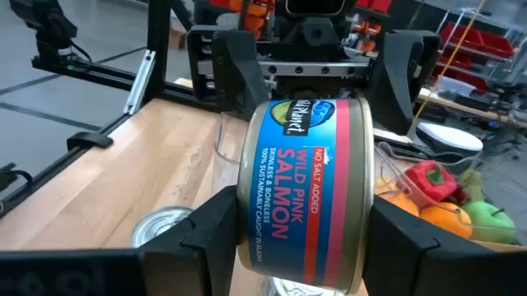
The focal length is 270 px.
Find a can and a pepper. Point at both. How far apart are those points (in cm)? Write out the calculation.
Can: at (305, 193), depth ~ 8.7 cm
Pepper: at (429, 175), depth ~ 42.5 cm
Difference across the image ~ 25.2 cm
Depth difference = 42.5 - 8.7 = 33.8 cm
Total distance = sqrt(difference across the image**2 + depth difference**2) = sqrt(25.2**2 + 33.8**2) = 42.2 cm
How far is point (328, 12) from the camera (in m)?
0.201
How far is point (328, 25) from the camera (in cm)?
19.8
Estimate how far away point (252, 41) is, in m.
0.173
